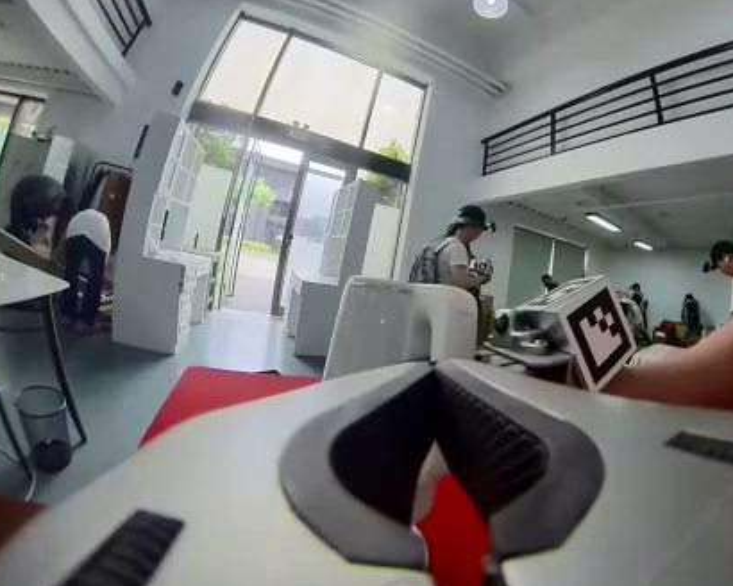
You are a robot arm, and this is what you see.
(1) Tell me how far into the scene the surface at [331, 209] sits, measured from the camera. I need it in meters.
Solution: Its depth is about 2.869m.
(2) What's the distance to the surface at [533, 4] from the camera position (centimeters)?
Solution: The depth is 169.2cm.
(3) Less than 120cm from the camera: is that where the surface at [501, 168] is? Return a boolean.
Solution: false
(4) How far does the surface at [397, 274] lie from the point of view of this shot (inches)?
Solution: Looks like 130.8in.
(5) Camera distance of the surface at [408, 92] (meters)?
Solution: The camera is 2.911m from the surface at [408, 92].
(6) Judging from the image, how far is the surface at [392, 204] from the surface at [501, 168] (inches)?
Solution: It's about 61.5in.
